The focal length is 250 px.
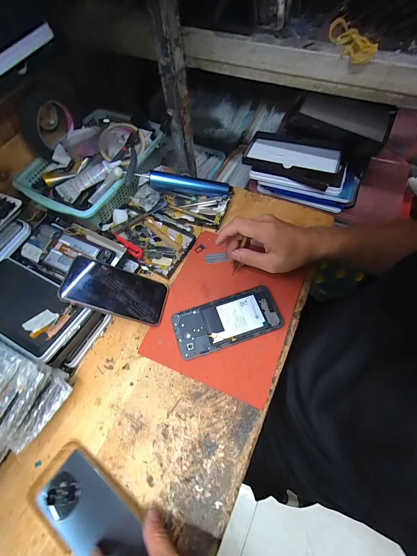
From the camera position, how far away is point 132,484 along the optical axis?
0.297m

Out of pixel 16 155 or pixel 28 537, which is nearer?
pixel 28 537

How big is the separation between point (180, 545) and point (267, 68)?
1.939 feet

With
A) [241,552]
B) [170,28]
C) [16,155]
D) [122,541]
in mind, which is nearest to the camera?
[122,541]

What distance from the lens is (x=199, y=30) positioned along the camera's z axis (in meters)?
0.333

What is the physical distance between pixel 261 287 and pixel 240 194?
21.4 cm

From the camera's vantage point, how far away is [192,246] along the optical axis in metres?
0.459

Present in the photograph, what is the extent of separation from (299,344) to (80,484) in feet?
1.140

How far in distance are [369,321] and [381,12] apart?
33.6cm

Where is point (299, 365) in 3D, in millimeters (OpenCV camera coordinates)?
(132, 128, 348)

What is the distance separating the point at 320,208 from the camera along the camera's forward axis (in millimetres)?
502

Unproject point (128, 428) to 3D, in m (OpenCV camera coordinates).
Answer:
(-0.110, 0.210, 0.328)

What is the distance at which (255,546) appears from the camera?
0.754 m

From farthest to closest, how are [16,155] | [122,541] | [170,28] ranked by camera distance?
[16,155] > [170,28] > [122,541]

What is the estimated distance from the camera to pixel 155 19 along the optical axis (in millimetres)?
324

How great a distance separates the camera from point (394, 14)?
10.93 inches

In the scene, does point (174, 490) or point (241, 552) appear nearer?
point (174, 490)

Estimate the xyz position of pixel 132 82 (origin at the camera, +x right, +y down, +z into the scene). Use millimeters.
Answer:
(-210, -540, 716)

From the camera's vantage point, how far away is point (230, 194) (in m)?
0.489

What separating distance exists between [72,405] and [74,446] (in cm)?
5.2

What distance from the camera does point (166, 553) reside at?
0.756 ft

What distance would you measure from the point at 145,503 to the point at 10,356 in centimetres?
24.1
